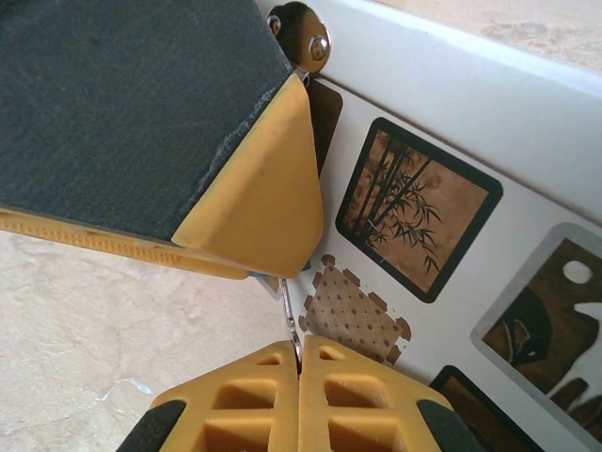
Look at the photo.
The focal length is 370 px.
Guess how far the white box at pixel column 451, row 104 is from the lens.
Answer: 2.5 inches.
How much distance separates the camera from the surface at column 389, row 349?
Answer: 3.4 inches.
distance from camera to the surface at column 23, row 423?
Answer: 7.3 inches.
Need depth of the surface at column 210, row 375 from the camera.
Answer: 2.9 inches.
